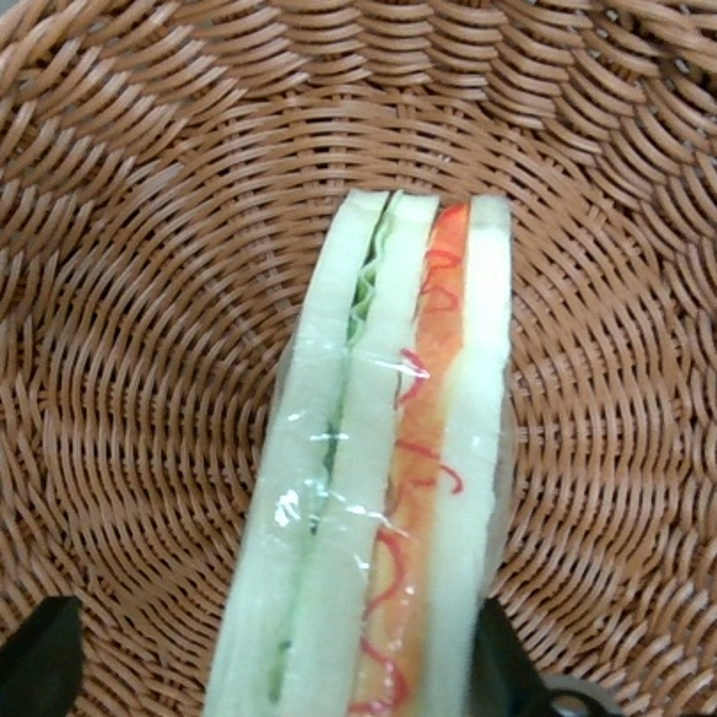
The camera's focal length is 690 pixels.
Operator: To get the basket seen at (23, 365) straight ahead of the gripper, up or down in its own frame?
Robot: up
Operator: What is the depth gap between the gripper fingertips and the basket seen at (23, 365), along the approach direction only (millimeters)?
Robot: 78 millimeters
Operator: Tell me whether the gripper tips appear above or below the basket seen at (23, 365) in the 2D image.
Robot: below
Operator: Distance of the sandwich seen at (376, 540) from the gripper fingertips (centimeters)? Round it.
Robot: 4 centimeters
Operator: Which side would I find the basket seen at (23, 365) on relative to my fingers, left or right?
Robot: left
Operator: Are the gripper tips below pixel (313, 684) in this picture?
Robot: no
